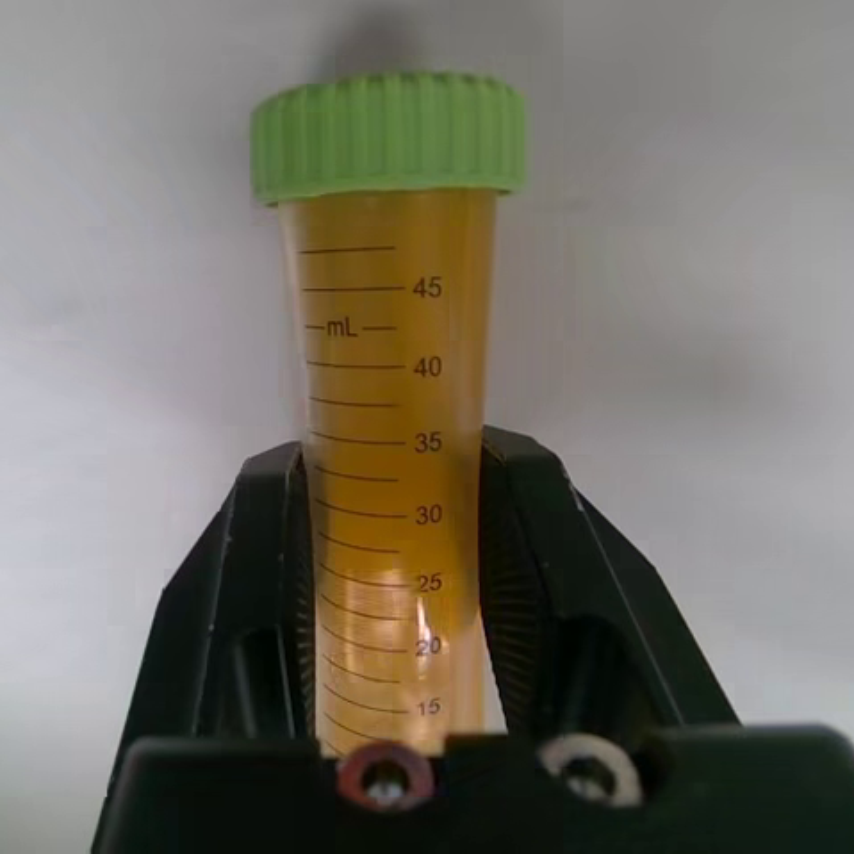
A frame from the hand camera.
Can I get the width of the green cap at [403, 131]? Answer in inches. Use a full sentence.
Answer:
Width-wise, the green cap at [403, 131] comes in at 0.4 inches.
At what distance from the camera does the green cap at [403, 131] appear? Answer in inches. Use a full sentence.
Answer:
The green cap at [403, 131] has a depth from the camera of 2.8 inches.
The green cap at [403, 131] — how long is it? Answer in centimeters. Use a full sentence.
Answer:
The overall length of the green cap at [403, 131] works out to 3.0 centimeters.
